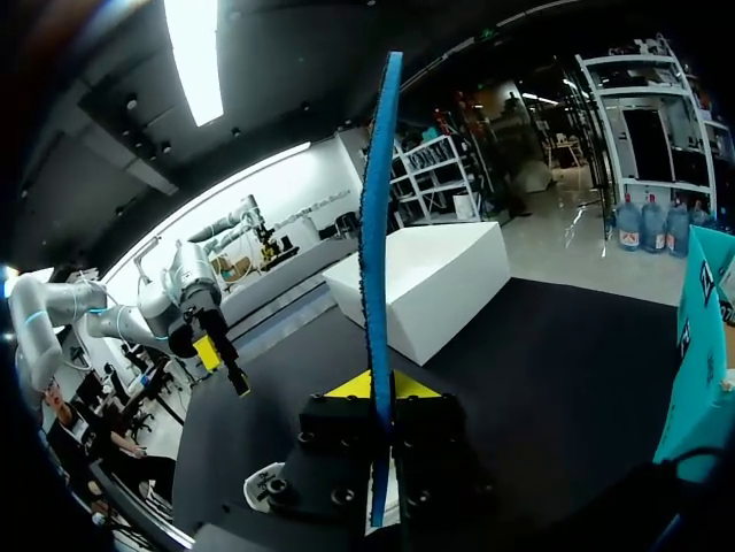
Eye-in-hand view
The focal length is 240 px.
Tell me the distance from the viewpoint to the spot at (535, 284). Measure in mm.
It's about 449 mm away.
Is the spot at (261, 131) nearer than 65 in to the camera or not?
no
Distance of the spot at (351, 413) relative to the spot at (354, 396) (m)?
Best guess: 0.012 m.
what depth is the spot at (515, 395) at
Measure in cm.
26.9 cm or so.
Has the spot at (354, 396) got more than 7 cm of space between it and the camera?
yes
